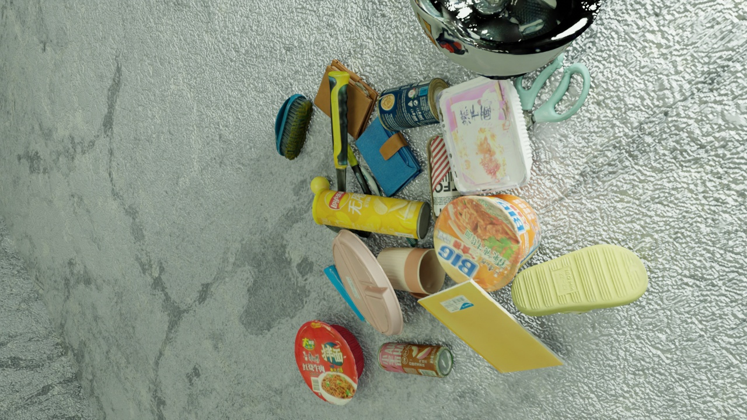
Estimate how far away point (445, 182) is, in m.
0.881
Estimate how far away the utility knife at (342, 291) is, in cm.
115.2
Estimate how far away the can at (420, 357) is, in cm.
103.8
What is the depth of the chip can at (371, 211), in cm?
99.1
